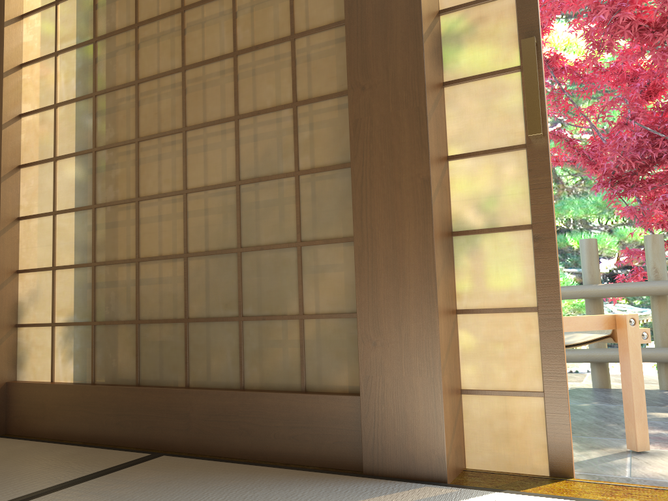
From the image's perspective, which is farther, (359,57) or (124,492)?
(359,57)

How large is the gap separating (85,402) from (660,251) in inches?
140

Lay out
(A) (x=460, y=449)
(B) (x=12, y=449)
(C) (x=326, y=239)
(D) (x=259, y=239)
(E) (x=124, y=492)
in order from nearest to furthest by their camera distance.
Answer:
1. (E) (x=124, y=492)
2. (A) (x=460, y=449)
3. (C) (x=326, y=239)
4. (D) (x=259, y=239)
5. (B) (x=12, y=449)

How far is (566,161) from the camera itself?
210 inches

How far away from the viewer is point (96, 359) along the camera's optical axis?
242 cm

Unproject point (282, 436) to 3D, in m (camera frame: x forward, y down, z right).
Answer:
(1.93, 0.62, -0.17)

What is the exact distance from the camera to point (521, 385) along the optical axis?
1740mm

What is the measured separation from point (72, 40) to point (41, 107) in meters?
0.34

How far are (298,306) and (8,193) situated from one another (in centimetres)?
162

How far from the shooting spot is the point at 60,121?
8.66 feet

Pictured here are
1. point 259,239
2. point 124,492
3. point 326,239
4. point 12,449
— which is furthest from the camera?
point 12,449

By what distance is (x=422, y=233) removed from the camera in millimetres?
1705

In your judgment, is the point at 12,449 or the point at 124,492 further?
the point at 12,449

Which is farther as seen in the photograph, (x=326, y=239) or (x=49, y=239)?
(x=49, y=239)

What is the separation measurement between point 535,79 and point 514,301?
0.67 m

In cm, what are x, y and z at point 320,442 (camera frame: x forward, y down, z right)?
(186, 62, -4)

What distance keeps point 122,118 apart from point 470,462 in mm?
1915

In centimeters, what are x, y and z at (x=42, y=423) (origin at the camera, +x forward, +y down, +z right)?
(248, 74, -125)

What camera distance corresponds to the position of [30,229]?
2.68 meters

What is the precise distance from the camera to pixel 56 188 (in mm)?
2619

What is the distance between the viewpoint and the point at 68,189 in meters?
2.58

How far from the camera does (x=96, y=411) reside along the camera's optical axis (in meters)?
2.33

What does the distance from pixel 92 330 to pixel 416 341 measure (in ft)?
4.80
